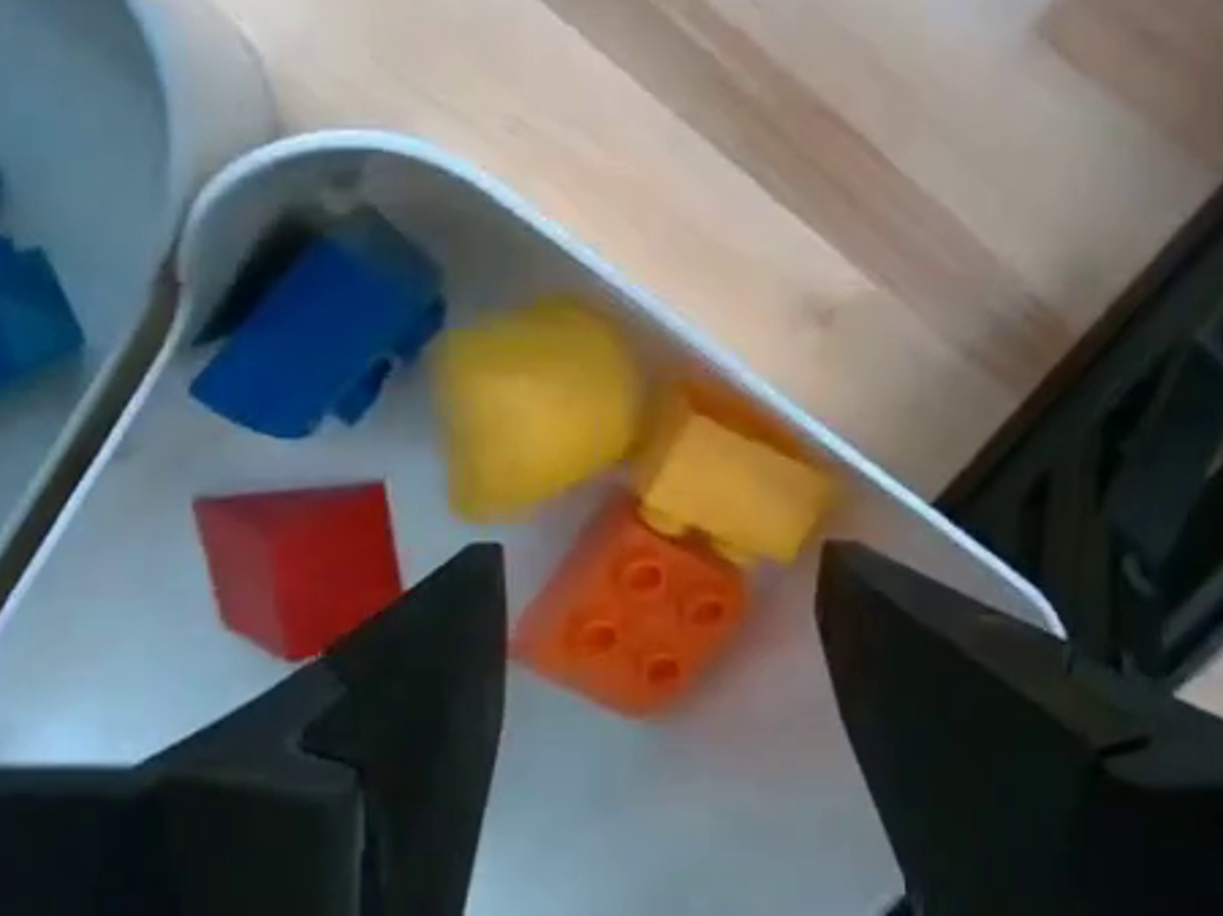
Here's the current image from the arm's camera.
Measured horizontally, which is nearer the right border of the photo: the red block at (297, 544) or the small yellow plastic block at (539, 387)?
=> the small yellow plastic block
Which of the small yellow plastic block at (539, 387) or the red block at (297, 544) could be slid right, as the camera sees it, without getting any closer to the other?
=> the small yellow plastic block
